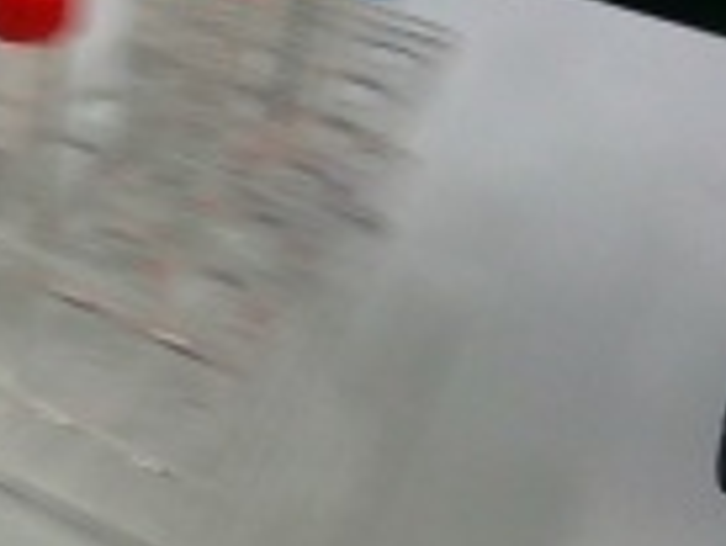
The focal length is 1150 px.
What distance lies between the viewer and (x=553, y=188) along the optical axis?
0.423 metres

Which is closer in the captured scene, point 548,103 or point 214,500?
point 214,500

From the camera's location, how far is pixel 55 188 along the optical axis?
245 mm

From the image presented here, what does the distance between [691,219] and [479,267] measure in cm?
8.8

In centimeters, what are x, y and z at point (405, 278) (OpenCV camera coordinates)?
(1.1, 0.1, 36.8)

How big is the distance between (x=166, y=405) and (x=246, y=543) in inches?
1.49

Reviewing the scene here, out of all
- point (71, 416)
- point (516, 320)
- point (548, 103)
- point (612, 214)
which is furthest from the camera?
point (548, 103)

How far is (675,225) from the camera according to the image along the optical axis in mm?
422

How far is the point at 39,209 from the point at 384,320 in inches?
5.38

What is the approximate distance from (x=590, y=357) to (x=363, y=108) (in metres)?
0.106

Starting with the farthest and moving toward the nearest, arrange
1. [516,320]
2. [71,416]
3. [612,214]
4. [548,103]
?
[548,103]
[612,214]
[516,320]
[71,416]

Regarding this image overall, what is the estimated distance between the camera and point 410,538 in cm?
29.2

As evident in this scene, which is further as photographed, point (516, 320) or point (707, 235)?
point (707, 235)

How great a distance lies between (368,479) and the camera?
0.992ft

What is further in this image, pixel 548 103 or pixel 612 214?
pixel 548 103

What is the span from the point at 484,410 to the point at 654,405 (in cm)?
5.0

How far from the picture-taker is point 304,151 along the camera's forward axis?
284 millimetres

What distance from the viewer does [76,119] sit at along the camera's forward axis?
27.1cm

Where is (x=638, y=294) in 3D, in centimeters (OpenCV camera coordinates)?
(8.1, 0.6, 38.8)

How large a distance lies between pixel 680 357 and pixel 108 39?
0.228 m

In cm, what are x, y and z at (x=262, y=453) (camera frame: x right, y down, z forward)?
(-2.6, 4.6, 29.9)

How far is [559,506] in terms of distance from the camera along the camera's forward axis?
1.025 ft

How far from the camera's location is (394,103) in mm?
311
